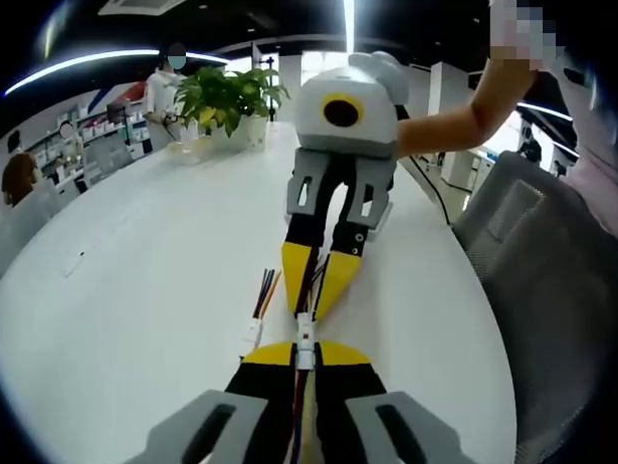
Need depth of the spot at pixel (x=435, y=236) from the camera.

27.0 centimeters.

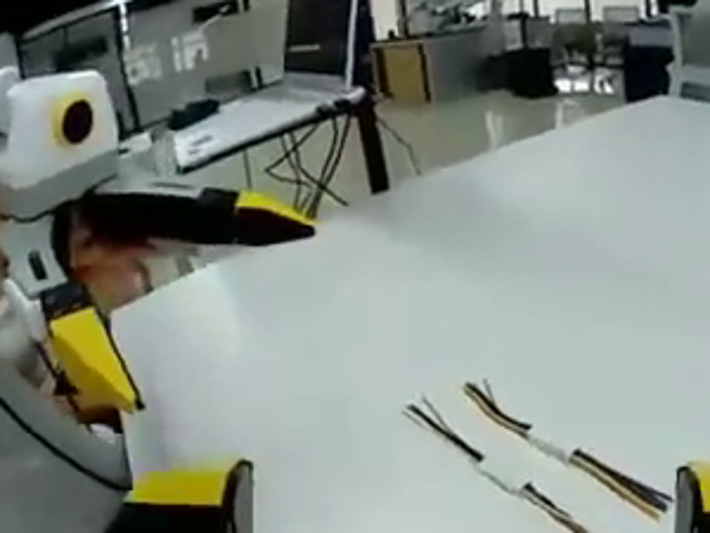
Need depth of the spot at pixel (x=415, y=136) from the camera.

359.3 centimeters.

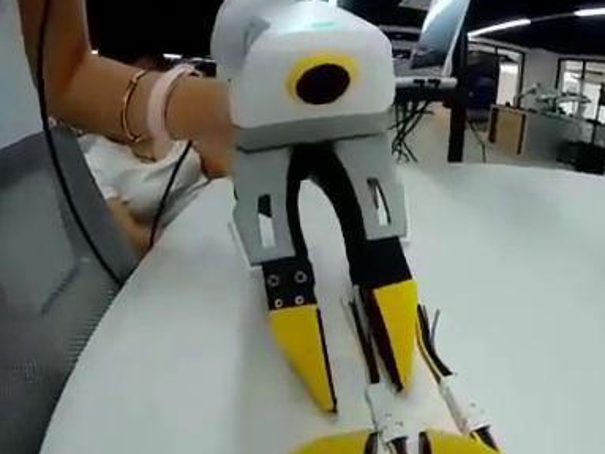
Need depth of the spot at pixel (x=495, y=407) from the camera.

12.0 centimeters.

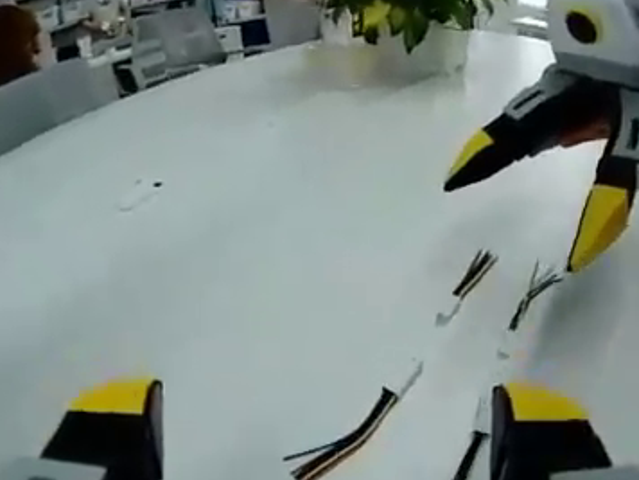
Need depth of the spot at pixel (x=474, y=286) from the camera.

25.0 centimeters.

